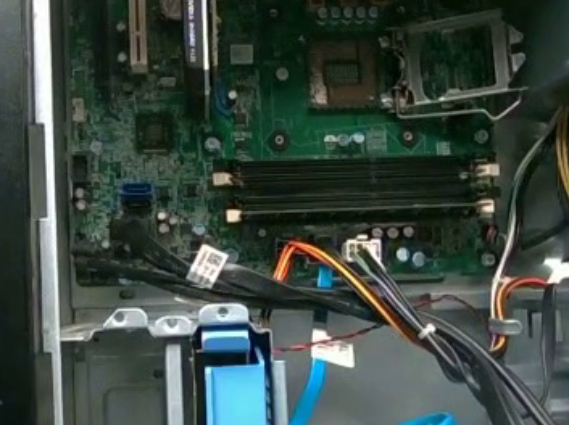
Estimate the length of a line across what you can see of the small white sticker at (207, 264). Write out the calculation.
Real span ~ 2.0 cm
Edges: (197, 285), (215, 249)
Apparent span = sqrt((215 - 197)**2 + (285 - 249)**2) = 40 px
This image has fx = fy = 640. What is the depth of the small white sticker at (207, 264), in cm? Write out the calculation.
Distance = focal length * real span / apparent span = 640 * 2.0 / 40 = 32.0 cm
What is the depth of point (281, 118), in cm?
36.9
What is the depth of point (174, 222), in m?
0.362
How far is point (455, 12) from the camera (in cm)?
36.7
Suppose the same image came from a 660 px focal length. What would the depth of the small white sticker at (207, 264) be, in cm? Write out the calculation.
Distance = focal length * real span / apparent span = 660 * 2.0 / 40 = 33.0 cm
